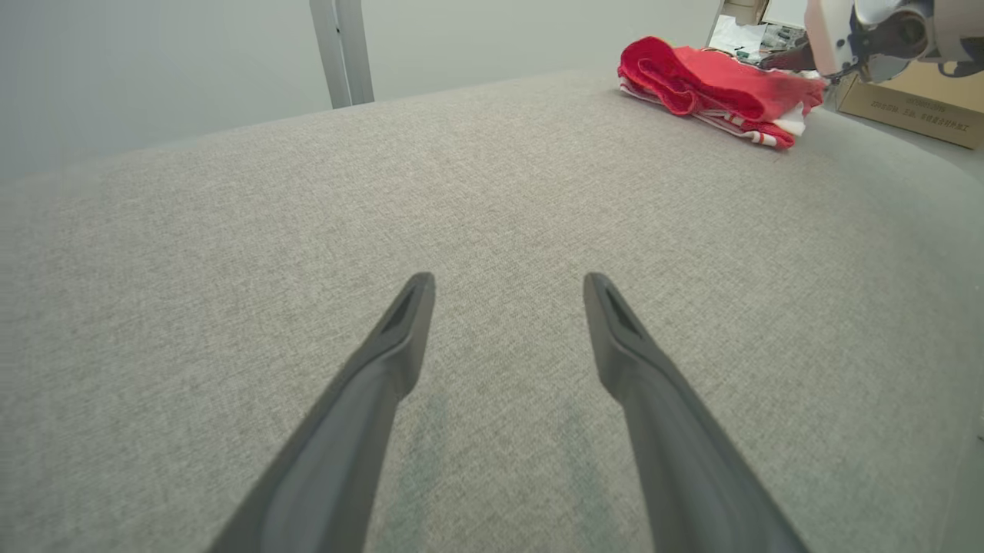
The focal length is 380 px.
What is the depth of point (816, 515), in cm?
12.1
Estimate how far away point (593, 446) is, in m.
0.12
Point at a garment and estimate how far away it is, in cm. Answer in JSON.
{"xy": [708, 89], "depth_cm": 32.1}
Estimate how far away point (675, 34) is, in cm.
105.7
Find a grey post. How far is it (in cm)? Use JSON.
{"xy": [343, 49], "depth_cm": 58.4}
